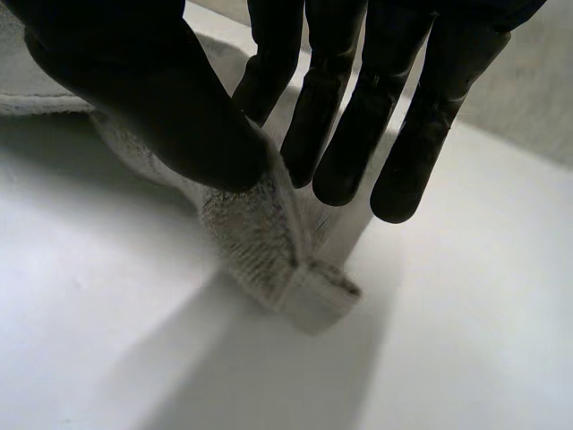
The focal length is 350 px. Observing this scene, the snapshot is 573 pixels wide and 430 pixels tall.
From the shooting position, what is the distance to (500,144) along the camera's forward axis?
1.979ft

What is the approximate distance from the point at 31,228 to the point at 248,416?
0.444ft

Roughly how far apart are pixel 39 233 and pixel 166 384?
0.099m

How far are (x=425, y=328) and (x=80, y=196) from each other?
20.8 centimetres

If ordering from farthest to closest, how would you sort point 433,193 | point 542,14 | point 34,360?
point 542,14 > point 433,193 > point 34,360

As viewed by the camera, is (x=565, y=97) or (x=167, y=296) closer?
(x=167, y=296)

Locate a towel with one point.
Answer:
(254, 236)

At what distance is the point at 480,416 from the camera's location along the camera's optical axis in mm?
169

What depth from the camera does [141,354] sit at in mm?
142

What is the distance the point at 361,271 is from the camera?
0.724 feet

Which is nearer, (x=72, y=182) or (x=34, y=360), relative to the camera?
(x=34, y=360)

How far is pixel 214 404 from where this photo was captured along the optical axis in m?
0.136

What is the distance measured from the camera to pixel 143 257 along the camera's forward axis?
7.02 inches

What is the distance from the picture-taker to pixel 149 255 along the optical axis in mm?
180

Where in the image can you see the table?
[466, 322]

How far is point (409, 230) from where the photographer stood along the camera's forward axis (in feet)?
0.888

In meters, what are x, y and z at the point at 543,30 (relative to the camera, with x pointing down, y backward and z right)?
(-0.276, -0.533, 0.396)

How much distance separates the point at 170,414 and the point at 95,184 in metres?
0.135

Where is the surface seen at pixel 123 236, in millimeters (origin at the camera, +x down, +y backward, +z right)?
(13, -184, -84)
